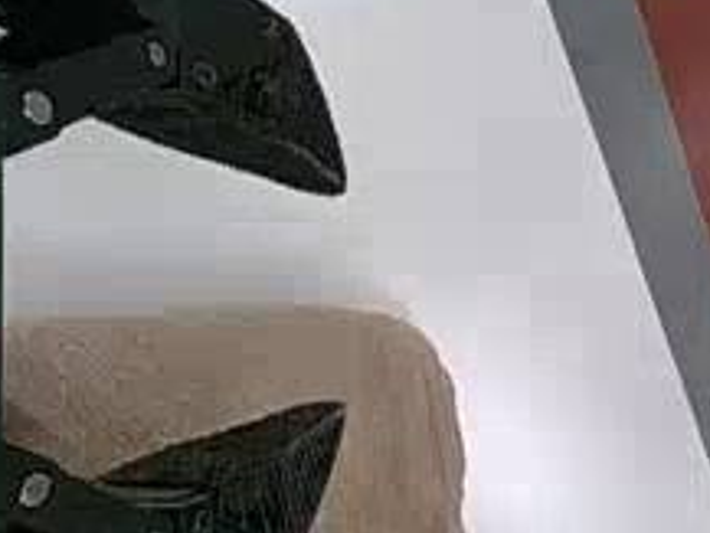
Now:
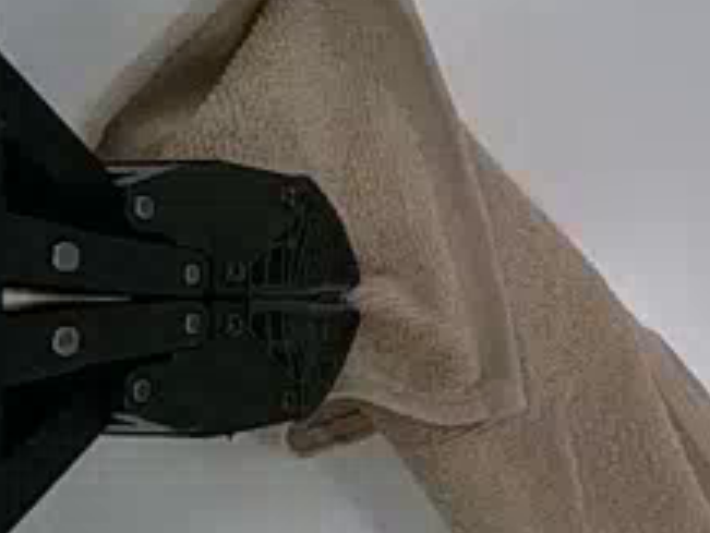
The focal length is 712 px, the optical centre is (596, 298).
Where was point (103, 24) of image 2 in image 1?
out of view
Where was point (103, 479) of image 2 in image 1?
out of view
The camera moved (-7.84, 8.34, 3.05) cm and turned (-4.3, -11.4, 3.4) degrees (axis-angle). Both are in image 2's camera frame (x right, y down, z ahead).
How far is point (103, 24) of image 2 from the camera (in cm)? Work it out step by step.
In image 1: out of view, so can't triangulate
Depth ≈ 18.9 cm
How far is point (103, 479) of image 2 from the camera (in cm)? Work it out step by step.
In image 1: out of view, so can't triangulate
Depth ≈ 18.3 cm
